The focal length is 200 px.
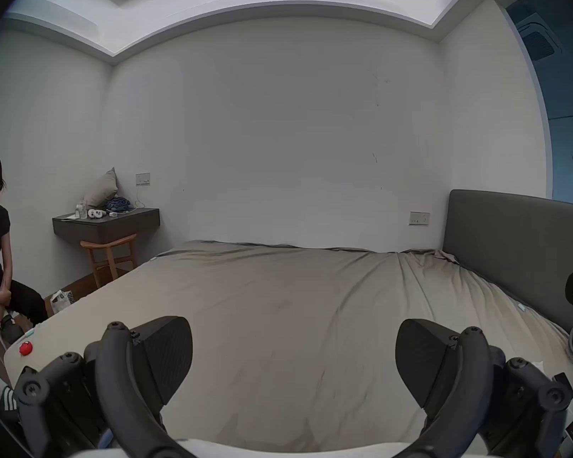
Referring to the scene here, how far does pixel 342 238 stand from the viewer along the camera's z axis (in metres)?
1.361

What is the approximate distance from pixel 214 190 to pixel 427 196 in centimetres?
154.2

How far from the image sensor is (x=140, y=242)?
1.537m

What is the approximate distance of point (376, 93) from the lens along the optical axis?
1107 millimetres

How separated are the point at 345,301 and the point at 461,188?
4.304 feet

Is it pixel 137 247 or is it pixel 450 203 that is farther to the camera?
pixel 137 247

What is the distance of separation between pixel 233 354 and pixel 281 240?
3.236 feet

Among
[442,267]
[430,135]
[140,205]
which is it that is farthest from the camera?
[140,205]

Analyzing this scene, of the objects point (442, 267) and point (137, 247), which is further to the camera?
point (137, 247)

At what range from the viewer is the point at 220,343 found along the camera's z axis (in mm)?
492

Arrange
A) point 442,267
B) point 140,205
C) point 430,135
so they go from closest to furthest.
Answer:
point 442,267 < point 430,135 < point 140,205

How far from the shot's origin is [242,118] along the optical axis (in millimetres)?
1245

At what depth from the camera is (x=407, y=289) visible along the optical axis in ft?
2.577

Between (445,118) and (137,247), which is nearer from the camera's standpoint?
(445,118)

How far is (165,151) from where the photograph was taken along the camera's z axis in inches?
52.83

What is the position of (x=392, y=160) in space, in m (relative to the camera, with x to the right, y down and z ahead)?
(0.720, -0.471, 1.207)

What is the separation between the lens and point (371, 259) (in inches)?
46.71

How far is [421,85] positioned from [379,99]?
0.414 metres

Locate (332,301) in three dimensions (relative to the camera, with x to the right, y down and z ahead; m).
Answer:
(0.173, 0.278, 0.731)

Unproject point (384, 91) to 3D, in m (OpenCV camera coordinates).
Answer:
(0.677, -0.973, 1.096)

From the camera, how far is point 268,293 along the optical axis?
785 millimetres

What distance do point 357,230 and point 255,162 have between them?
0.833 metres

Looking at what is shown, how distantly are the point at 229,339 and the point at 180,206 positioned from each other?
4.020 feet
